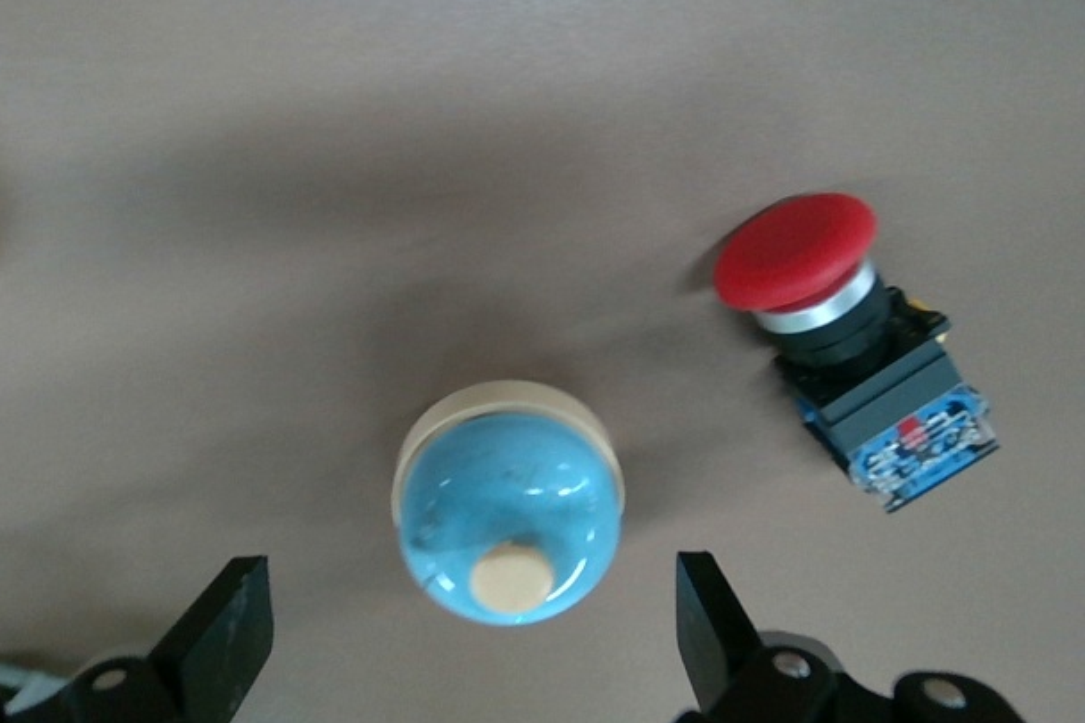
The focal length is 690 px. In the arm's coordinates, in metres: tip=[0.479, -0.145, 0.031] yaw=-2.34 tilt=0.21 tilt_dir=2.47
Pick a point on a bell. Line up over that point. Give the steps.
Bell: at (507, 498)
Going straight down, the gripper lands at: (472, 566)
Error right in the picture ≈ 0.009 m
Error up in the picture ≈ 0.014 m
Picture right, in the arm's axes = (cos(yaw), sin(yaw)) = (cos(-2.34), sin(-2.34)) = (-0.696, -0.718)
Picture up, in the arm's axes = (-sin(yaw), cos(yaw)) = (0.718, -0.696)
Move = error right * picture right + error up * picture up = 0.009 * (-0.696, -0.718) + 0.014 * (0.718, -0.696) = (0.004, -0.016) m
Goal = tip + move = (0.479, -0.145) + (0.004, -0.016) = (0.483, -0.161) m
Length of the move = sqrt(0.004^2 + (-0.016)^2) = 0.016 m
Lined up to begin with (within 0.02 m)? 0.016 < 0.02, so yes
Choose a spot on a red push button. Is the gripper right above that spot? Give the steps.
Red push button: at (836, 338)
Going straight down, the gripper lands at: (472, 566)
Error right in the picture ≈ 0.082 m
Error up in the picture ≈ 0.053 m
Picture right, in the arm's axes = (cos(yaw), sin(yaw)) = (cos(-2.34), sin(-2.34)) = (-0.696, -0.718)
Picture up, in the arm's axes = (-sin(yaw), cos(yaw)) = (0.718, -0.696)
Move = error right * picture right + error up * picture up = 0.082 * (-0.696, -0.718) + 0.053 * (0.718, -0.696) = (-0.019, -0.096) m
Goal = tip + move = (0.479, -0.145) + (-0.019, -0.096) = (0.460, -0.241) m
Length of the move = sqrt((-0.019)^2 + (-0.096)^2) = 0.098 m
Lined up (within 0.02 m)? 0.098 >= 0.02, so no
